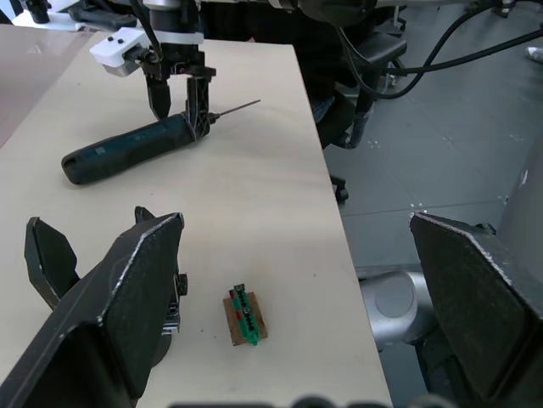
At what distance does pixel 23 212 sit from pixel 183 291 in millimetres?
220

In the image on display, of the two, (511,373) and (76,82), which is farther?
(76,82)

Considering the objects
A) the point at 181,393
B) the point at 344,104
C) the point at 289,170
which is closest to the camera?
the point at 181,393

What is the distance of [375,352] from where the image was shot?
259 mm

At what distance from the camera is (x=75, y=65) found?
0.55 metres

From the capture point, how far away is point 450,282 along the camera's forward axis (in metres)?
0.08

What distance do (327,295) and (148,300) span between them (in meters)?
0.24

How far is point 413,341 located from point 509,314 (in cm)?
40.5

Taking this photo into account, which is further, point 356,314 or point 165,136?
point 165,136

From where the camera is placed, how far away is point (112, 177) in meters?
0.37

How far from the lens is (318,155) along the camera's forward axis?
0.43 meters

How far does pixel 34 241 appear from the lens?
0.507ft

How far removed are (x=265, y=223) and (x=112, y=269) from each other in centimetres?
27.9

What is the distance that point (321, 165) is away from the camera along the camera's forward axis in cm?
41.7

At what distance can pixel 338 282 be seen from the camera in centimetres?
30.1

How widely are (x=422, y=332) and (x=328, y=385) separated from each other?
0.21m

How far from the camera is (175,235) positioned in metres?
0.09

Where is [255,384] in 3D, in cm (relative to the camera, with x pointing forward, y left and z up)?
(23.7, 1.1, -13.0)

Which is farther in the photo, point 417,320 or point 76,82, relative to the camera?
point 76,82

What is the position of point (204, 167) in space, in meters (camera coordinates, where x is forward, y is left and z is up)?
(0.394, 0.077, 0.042)

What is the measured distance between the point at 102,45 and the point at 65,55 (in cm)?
31.5

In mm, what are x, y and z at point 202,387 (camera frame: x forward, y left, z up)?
(234, 48, -129)

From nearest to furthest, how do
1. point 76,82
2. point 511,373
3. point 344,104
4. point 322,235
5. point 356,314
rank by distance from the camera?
point 511,373, point 356,314, point 322,235, point 76,82, point 344,104
